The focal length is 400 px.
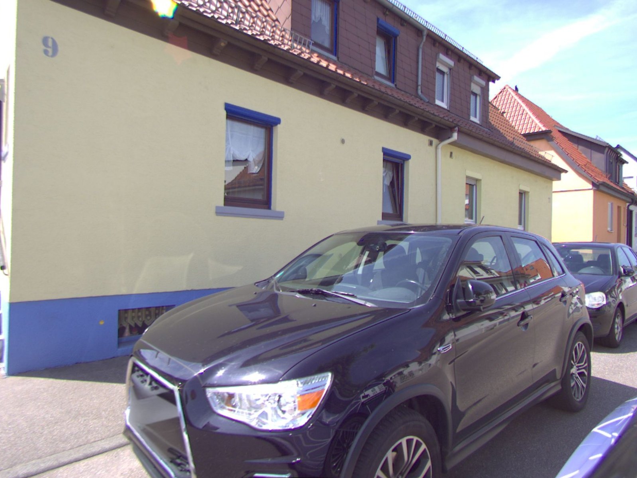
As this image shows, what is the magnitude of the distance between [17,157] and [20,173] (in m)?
0.15

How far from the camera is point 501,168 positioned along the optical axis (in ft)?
37.8

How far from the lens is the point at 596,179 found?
18736 millimetres

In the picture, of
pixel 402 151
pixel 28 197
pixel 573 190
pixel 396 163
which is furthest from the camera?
pixel 573 190

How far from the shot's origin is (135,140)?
4393 mm

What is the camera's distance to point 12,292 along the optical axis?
3.59 metres

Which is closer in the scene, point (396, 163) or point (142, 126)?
point (142, 126)

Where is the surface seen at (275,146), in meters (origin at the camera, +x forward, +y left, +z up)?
(5.92, 0.65, 1.34)

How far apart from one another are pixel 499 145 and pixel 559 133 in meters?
13.5

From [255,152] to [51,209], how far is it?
296cm

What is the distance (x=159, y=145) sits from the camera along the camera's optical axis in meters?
4.61

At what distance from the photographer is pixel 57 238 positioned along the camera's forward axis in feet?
12.7

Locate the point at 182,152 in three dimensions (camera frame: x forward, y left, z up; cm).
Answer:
(483, 170, 104)

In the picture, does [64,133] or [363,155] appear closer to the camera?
[64,133]

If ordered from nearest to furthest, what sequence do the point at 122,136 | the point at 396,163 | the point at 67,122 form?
the point at 67,122 → the point at 122,136 → the point at 396,163

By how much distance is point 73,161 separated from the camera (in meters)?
3.96

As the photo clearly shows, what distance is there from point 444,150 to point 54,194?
7971 mm

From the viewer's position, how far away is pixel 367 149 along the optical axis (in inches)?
289

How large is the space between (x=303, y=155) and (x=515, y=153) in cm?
790

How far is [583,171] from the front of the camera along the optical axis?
62.6 feet

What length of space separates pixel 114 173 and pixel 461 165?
318 inches

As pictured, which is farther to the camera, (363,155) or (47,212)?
(363,155)

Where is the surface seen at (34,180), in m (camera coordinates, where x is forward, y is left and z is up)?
(3.72, 2.82, 0.56)
